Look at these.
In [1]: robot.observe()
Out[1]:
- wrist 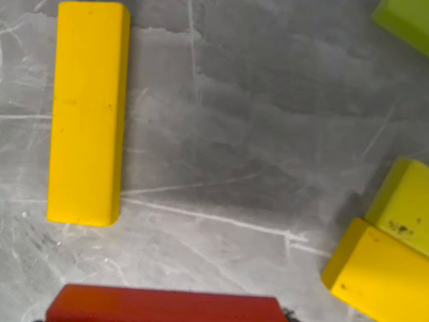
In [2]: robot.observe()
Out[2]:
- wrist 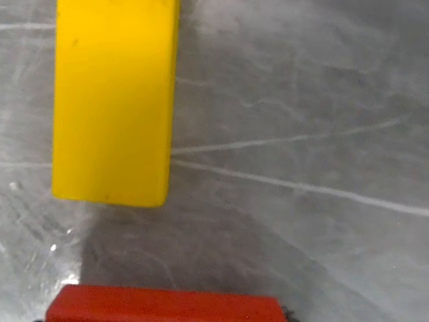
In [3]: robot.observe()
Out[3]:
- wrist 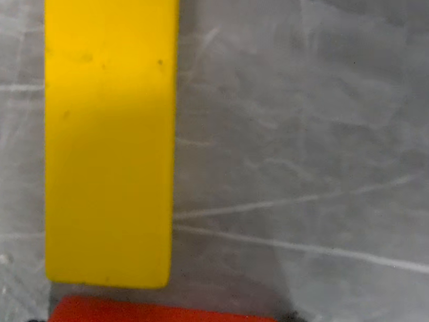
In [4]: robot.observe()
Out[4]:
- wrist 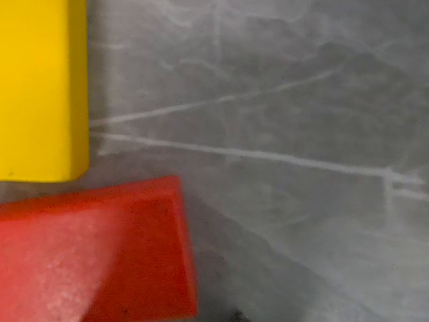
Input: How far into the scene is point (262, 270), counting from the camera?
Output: 10cm.
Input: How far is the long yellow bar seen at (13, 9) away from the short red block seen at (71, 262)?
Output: 6cm.
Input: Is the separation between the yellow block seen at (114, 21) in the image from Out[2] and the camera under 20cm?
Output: Yes.
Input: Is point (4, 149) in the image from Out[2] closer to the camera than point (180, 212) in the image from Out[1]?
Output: Yes.
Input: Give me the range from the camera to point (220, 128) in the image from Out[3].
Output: 9cm.
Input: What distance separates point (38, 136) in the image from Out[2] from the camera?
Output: 10cm.
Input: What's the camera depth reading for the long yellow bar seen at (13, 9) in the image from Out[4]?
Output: 7cm.
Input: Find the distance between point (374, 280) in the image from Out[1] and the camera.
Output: 15cm.
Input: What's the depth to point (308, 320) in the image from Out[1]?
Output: 17cm.
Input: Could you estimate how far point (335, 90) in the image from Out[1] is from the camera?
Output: 16cm.
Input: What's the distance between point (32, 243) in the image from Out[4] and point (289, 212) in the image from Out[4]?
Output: 6cm.
